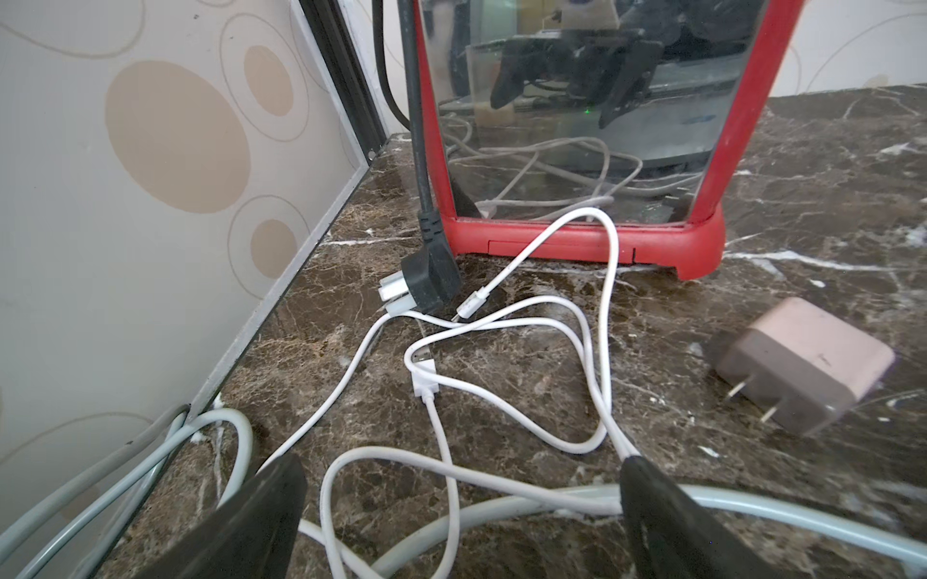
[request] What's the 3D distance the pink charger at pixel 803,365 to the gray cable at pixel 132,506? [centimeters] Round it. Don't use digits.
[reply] thirty-six centimetres
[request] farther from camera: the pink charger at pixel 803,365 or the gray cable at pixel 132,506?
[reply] the gray cable
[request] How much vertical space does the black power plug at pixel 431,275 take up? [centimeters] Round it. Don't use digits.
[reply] six centimetres
